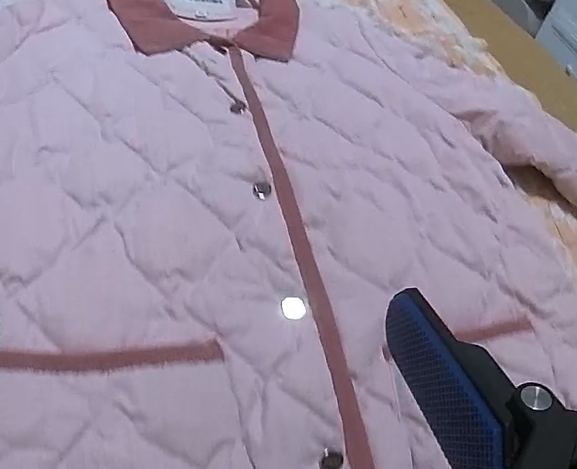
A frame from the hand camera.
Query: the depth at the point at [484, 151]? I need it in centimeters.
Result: 45.4 cm.
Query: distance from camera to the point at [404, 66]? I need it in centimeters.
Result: 52.5 cm.
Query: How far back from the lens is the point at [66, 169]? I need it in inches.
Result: 11.8 in.
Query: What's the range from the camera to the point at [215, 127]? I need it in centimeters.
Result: 38.1 cm.
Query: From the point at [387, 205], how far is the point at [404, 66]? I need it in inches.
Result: 9.1 in.
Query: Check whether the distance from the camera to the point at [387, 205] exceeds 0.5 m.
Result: No.
